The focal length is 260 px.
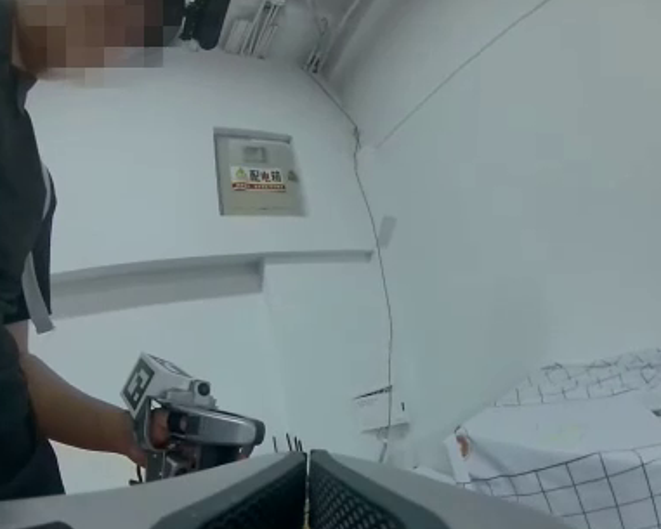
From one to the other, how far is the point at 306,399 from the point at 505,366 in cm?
93.8

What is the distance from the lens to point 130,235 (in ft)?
3.200

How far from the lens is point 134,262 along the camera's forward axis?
3.122 feet

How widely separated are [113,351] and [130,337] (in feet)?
0.340

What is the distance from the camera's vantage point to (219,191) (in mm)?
1289

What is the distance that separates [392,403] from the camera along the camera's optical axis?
1.295 meters

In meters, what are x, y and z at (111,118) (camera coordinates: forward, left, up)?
(1.094, 1.115, 0.839)

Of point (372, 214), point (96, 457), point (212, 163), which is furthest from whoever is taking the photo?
point (372, 214)

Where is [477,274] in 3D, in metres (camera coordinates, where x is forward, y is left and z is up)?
(1.114, -0.664, -0.026)

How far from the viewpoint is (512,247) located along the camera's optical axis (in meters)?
0.990

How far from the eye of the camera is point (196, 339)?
3.631ft

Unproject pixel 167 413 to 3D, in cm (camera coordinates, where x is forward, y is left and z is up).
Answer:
(21.1, 17.0, -14.7)

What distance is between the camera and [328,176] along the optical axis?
1.612 m

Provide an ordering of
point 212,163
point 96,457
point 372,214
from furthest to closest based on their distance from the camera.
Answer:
point 372,214 > point 212,163 > point 96,457

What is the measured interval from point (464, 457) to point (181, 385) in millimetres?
637

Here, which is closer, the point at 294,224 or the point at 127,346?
the point at 127,346

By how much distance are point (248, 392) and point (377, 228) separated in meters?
1.170

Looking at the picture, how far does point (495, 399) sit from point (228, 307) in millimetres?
1337

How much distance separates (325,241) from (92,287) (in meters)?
1.184

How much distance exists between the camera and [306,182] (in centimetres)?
151.4

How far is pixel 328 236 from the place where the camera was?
145.5 cm

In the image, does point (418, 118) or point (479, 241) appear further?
point (418, 118)

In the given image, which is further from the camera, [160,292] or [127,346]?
[160,292]
